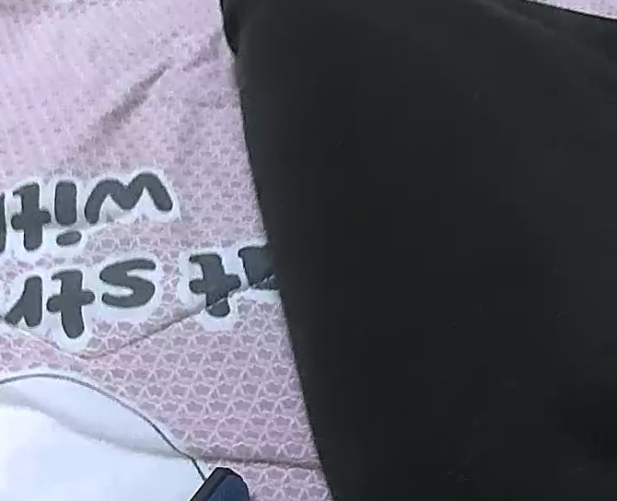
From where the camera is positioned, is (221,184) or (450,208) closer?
(450,208)

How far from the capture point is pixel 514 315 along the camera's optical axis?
0.341 feet

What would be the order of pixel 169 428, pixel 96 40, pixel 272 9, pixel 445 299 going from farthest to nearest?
1. pixel 96 40
2. pixel 272 9
3. pixel 169 428
4. pixel 445 299

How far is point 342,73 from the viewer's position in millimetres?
136

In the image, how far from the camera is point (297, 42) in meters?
0.145

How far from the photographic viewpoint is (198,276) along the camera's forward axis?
0.154 meters

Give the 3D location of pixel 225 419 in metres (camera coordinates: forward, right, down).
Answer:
(0.134, -0.022, 0.040)

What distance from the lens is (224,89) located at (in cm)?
19.8

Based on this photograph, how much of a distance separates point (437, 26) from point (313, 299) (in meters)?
0.080

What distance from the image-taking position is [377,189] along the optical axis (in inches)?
4.80

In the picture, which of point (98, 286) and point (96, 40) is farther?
point (96, 40)

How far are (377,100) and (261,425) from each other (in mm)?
82

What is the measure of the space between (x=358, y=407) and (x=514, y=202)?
0.053 metres

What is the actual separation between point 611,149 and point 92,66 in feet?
0.589

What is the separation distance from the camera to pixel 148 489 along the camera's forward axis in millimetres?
123

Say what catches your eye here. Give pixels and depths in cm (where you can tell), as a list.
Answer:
- black garment (544,288)
- pink strawberry bedspread (8,124): 17.8 cm

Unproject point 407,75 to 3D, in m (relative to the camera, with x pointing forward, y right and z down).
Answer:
(0.132, 0.022, -0.043)

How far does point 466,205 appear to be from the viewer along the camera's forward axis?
115mm
